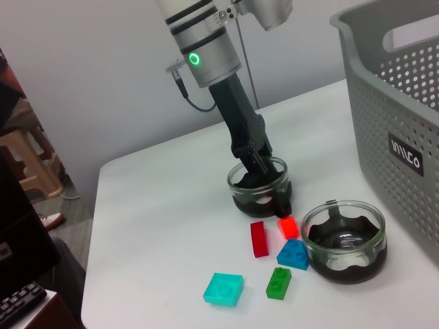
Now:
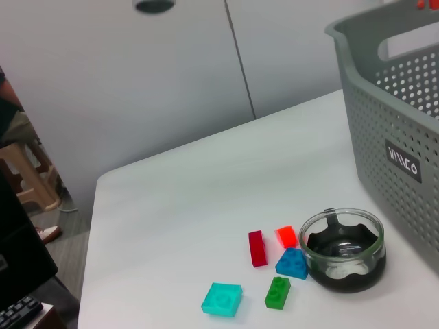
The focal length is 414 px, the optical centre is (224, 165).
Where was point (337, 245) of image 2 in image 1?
[339, 236]
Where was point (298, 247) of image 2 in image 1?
[300, 238]
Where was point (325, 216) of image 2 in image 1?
[327, 208]
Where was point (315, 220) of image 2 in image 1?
[317, 211]
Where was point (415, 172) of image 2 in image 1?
[417, 165]
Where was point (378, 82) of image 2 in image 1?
[383, 73]
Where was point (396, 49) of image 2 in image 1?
[401, 40]
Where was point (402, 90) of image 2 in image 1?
[407, 81]
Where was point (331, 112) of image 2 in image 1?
[335, 103]
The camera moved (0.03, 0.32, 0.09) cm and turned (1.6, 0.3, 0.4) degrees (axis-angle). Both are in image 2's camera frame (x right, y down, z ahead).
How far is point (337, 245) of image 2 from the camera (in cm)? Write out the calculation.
In image 1: (339, 236)
Lens distortion: small
Corrected for the turn = (339, 236) rotated by (-1.6, -0.3, -0.4) degrees = (338, 247)
Parallax in y = 247 − 245 = 2 px, too small to triangulate
Depth ≈ 42.1 cm
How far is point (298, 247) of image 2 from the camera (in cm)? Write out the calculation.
In image 1: (300, 238)
Lens distortion: small
Corrected for the turn = (300, 238) rotated by (-1.6, -0.3, -0.4) degrees = (299, 249)
Parallax in y = 249 − 247 = 2 px, too small to triangulate
Depth ≈ 45.3 cm
